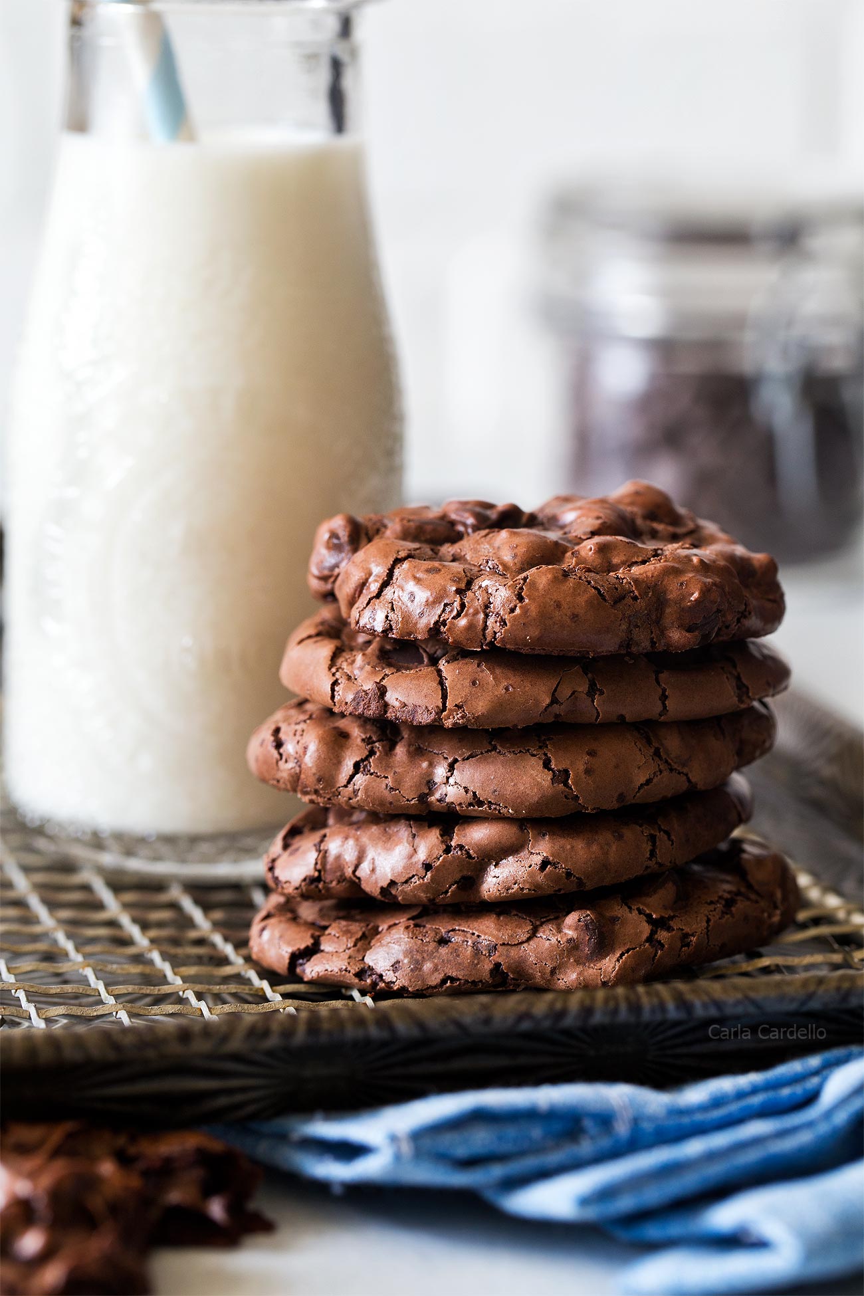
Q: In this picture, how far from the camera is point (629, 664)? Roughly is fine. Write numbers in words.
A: Thirty-five centimetres.
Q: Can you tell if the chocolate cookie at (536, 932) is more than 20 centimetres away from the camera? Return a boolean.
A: True
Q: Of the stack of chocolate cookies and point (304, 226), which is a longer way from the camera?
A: Point (304, 226).
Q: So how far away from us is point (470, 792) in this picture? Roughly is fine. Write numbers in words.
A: Thirty-five centimetres.
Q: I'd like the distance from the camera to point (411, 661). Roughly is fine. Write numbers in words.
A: Thirty-six centimetres.
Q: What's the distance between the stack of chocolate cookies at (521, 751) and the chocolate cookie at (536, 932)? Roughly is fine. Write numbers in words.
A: Three centimetres.
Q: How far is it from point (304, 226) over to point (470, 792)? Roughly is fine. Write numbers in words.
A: Thirteen centimetres.
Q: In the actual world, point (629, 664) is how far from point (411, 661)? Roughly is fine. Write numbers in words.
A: Three centimetres.
